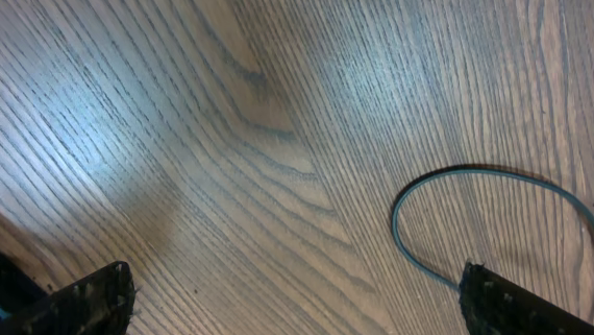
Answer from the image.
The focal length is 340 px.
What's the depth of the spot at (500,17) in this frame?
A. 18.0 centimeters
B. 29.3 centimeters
A
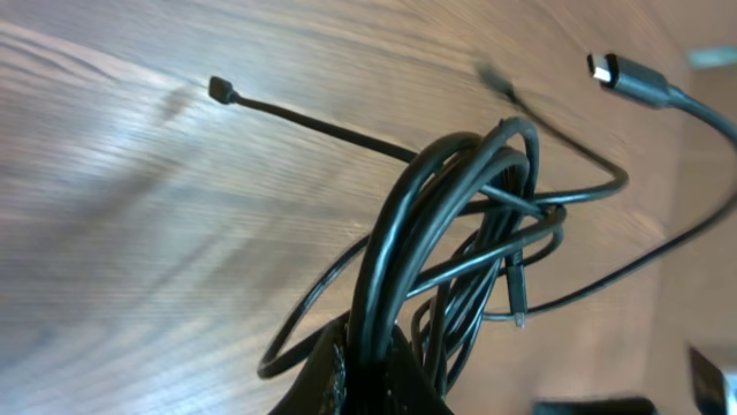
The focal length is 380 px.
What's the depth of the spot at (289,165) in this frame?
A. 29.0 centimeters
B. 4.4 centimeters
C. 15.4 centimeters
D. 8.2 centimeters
A
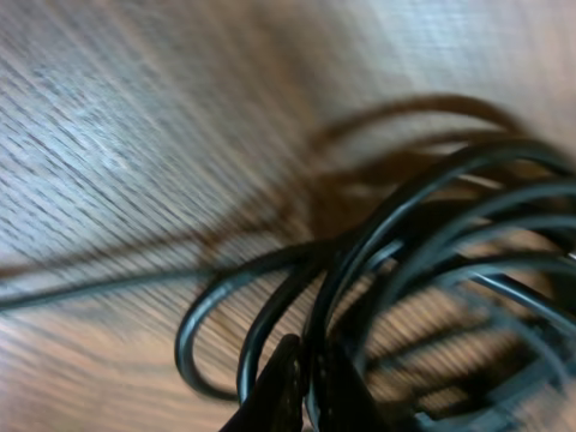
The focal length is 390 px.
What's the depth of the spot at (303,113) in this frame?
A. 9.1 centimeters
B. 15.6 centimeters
A
